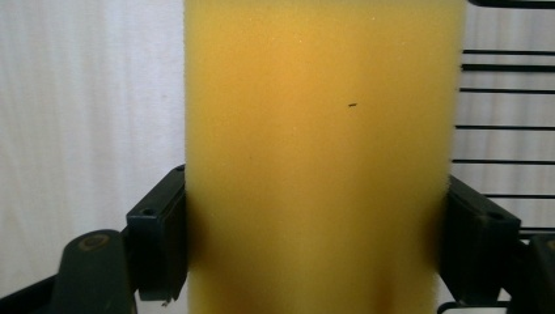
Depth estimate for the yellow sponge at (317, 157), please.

6.0 centimetres

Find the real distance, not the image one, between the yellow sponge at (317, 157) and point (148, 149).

14.1 centimetres

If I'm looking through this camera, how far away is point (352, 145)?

6.0 centimetres

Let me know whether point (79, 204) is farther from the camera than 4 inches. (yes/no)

Yes

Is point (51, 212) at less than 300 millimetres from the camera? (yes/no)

Yes

